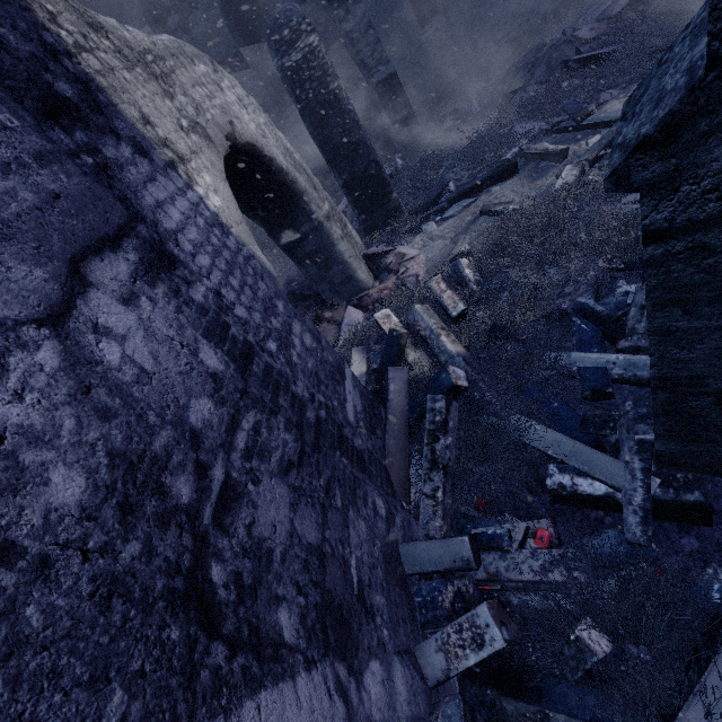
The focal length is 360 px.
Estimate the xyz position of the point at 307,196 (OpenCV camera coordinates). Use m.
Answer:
(-0.77, -2.37, 5.21)

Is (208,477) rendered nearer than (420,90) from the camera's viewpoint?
Yes

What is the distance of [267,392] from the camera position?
2.14 m

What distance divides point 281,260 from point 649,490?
29.4 feet

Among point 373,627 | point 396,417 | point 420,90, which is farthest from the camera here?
point 420,90

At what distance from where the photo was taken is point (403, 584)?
8.16 ft

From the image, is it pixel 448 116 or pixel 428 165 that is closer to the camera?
pixel 428 165

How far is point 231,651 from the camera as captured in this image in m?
1.21

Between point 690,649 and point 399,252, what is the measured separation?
5621mm

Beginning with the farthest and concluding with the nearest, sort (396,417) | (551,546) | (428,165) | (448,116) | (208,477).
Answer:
(448,116) → (428,165) → (396,417) → (551,546) → (208,477)

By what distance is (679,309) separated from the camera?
1.54 m

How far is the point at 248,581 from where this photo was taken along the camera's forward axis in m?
1.42

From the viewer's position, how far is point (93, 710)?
0.82m

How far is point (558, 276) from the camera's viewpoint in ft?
12.2

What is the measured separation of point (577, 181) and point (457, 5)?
8.27 meters

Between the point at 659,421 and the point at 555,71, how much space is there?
829 cm

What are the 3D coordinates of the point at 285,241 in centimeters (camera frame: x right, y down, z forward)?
(-116, -183, 556)

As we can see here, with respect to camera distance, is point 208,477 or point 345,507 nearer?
point 208,477

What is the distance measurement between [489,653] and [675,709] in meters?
0.77

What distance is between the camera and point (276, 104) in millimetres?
9969

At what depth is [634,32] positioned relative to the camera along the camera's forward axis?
22.0 feet

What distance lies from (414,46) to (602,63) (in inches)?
199

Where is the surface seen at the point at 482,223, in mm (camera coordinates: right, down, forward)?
(1913, -2162, 5695)
